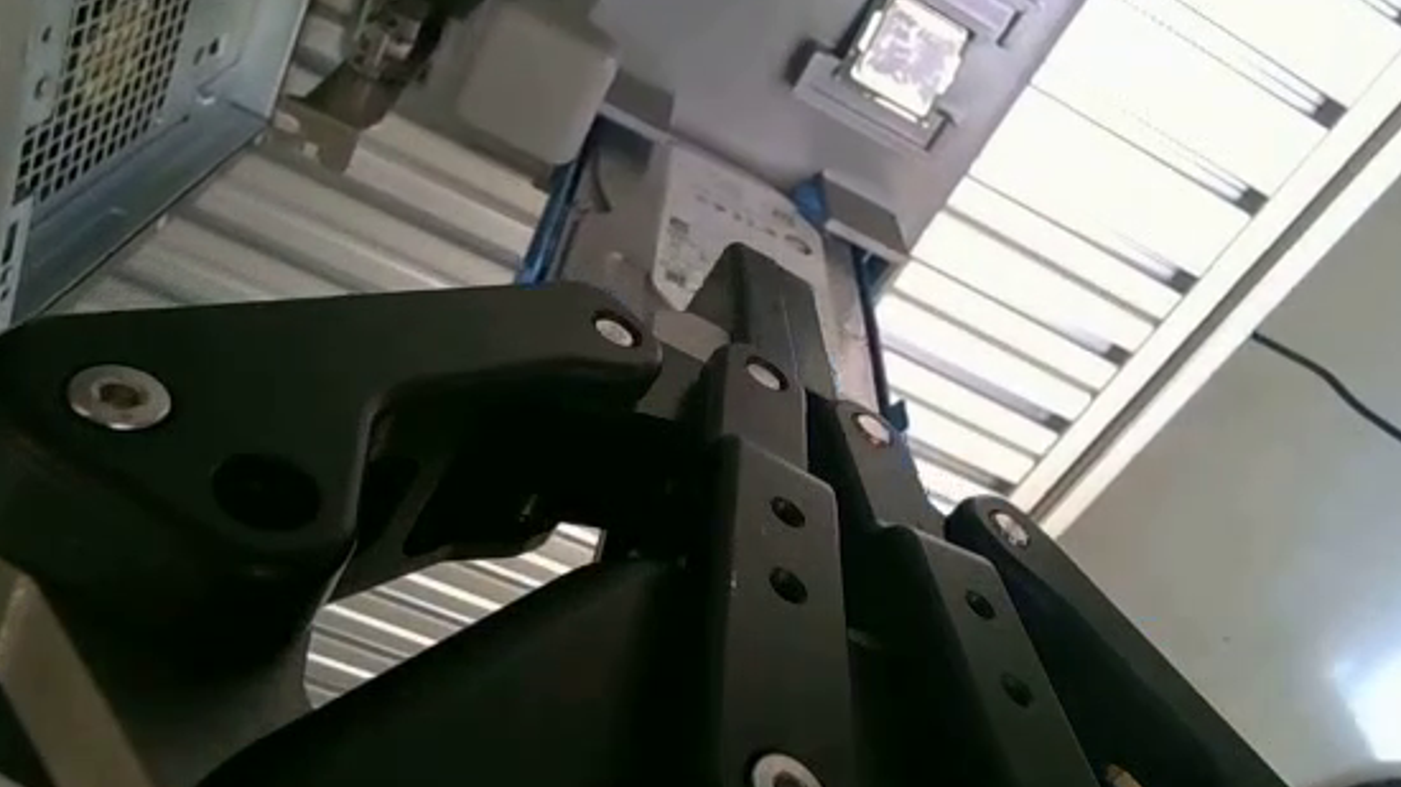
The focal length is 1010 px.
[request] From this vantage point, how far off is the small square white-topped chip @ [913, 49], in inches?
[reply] 13.2 in
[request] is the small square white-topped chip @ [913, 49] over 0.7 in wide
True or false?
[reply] true
